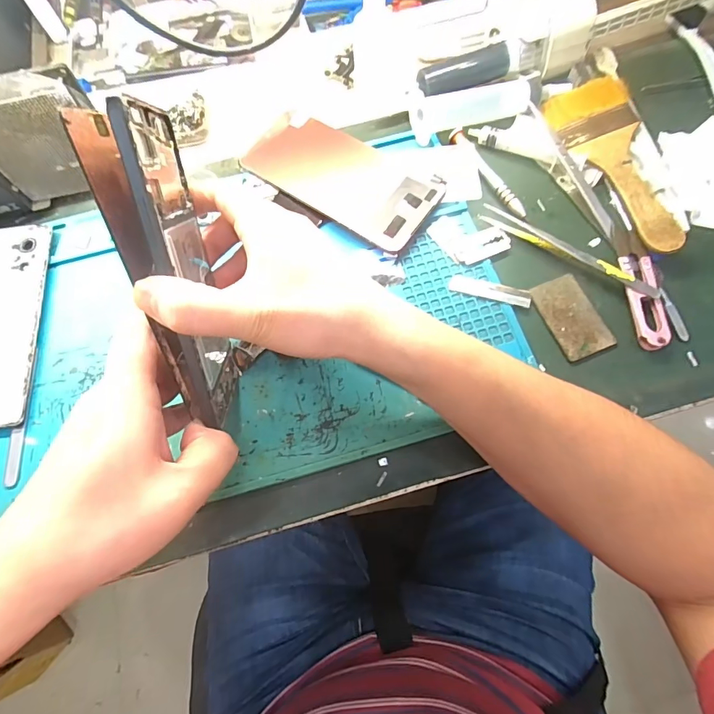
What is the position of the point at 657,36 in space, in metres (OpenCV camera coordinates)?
(0.280, -0.299, 0.388)

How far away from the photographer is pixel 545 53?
13.40 inches

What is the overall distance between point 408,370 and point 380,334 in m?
0.023

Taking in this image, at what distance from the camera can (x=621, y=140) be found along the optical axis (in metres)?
0.332

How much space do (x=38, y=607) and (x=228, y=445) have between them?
9.5 cm

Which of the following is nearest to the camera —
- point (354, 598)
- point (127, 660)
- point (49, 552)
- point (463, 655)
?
point (49, 552)

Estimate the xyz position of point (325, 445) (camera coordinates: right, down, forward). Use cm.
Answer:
(-2.1, 5.8, 27.7)

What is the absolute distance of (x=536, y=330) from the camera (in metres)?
0.296

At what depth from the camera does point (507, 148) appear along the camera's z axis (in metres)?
0.343

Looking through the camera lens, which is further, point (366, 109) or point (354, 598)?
point (354, 598)

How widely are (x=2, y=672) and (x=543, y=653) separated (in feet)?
3.121

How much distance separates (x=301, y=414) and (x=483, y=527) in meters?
0.324

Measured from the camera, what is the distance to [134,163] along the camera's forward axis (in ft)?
0.565

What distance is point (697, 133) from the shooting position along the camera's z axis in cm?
34.3

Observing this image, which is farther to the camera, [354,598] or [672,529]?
[354,598]

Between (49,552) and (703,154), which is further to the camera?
(703,154)

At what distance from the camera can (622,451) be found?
204 mm

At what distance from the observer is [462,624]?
0.425 meters

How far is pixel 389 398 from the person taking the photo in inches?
11.20

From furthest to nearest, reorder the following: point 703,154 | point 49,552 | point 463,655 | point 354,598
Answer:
1. point 354,598
2. point 463,655
3. point 703,154
4. point 49,552

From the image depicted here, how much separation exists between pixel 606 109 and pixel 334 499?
37.5 centimetres

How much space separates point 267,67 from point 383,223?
204mm

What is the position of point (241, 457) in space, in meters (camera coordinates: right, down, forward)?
(-0.077, 0.067, 0.276)
